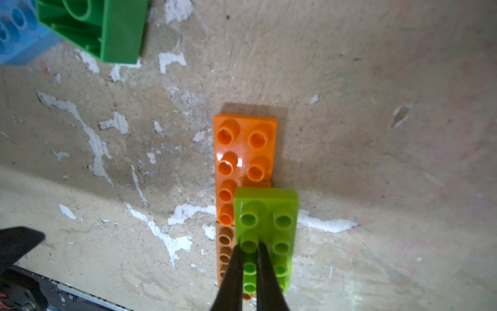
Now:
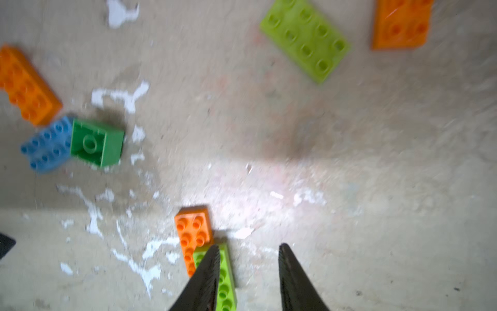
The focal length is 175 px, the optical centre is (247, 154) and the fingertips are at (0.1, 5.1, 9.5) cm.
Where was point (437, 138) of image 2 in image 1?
out of view
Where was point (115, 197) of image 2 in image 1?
[130, 128]
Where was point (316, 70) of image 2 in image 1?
out of view
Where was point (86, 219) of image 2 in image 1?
[87, 154]
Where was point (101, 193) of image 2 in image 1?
[108, 118]
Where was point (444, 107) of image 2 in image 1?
out of view
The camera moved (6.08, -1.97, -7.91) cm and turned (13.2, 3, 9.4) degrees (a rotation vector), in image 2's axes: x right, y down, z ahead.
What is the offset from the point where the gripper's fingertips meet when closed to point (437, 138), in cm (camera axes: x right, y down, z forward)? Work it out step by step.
In image 1: out of view, so can't triangulate
Estimated depth ≈ 14.2 cm
Right of the camera = (x - centre x) * depth / focal length = (437 - 247) * 14.2 / 175 = 15.4 cm
Down from the camera = (y - centre y) * depth / focal length = (138 - 154) * 14.2 / 175 = -1.3 cm
From the fingertips = (right, down, depth) - fingertips = (15.4, -1.3, 14.2) - (0.1, 5.1, 9.5) = (15.3, -6.4, 4.7) cm
Between the fingers? no
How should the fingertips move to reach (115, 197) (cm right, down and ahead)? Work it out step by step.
In image 1: (130, 128)
Lens distortion: small
Corrected for the turn = (130, 128) rotated by (-13.2, -3, -9.4) degrees = (116, 189)
Parallax in y = 189 - 197 = -8 px, too small to triangulate
Estimated depth ≈ 18.6 cm
Right of the camera ≈ -14.1 cm
Down from the camera ≈ 4.2 cm
From the fingertips = (right, down, depth) - fingertips = (-14.1, 4.2, 18.6) - (0.1, 5.1, 9.5) = (-14.2, -0.9, 9.1) cm
Between the fingers? no
